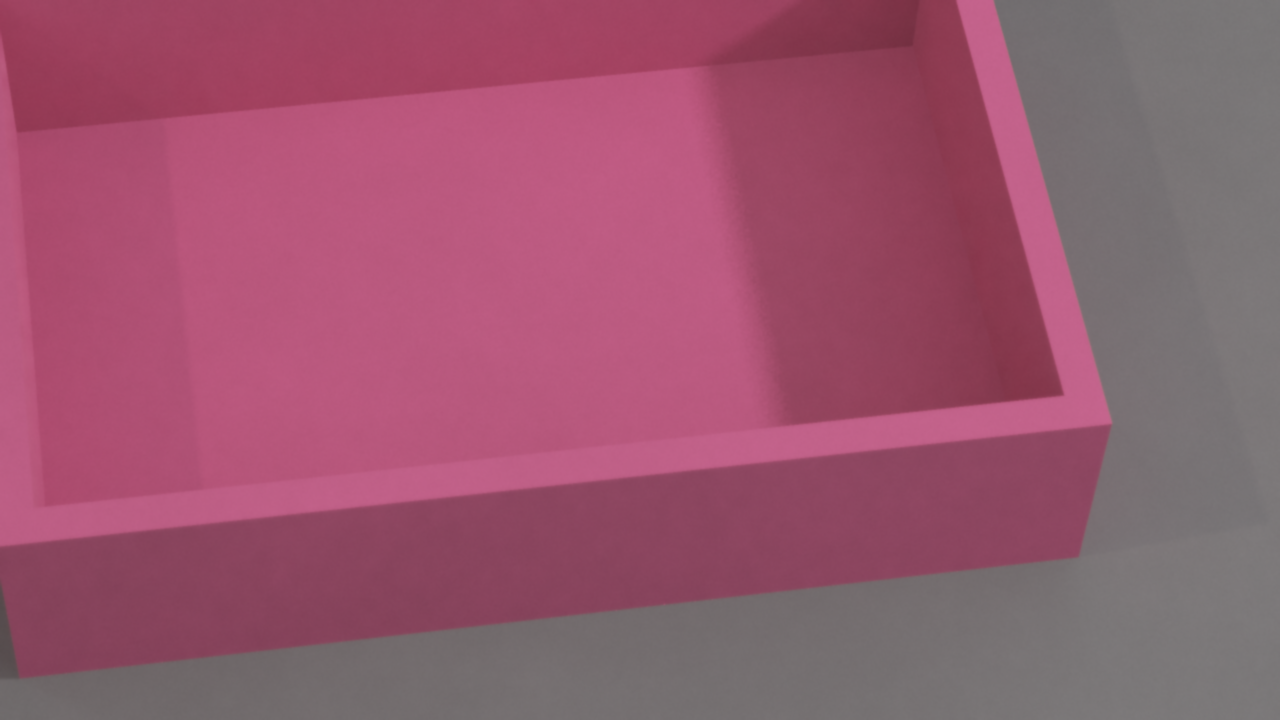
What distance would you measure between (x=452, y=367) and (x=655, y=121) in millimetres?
58

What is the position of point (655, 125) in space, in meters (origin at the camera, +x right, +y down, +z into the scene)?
(0.002, -0.037, 0.582)

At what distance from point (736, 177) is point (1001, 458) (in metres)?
0.08

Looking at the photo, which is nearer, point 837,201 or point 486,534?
point 486,534

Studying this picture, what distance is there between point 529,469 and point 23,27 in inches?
4.50

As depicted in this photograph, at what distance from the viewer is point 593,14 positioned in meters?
0.57

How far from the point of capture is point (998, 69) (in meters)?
0.55

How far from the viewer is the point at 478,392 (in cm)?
55.1

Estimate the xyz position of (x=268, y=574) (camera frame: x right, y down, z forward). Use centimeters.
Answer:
(-5.2, 3.0, 51.1)

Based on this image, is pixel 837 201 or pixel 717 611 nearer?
pixel 717 611

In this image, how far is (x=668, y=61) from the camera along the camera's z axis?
0.59 metres

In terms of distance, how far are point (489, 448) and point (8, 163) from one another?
82mm

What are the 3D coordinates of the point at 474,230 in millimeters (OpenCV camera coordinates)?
(-26, -20, 568)

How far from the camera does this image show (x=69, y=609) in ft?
1.67

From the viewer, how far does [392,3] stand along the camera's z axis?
1.855 feet

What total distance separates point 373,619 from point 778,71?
0.399 ft

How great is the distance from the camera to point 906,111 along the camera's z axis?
58.6cm

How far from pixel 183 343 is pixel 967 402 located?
0.388 ft

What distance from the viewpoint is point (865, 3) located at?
583 mm

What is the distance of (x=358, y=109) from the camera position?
582 millimetres
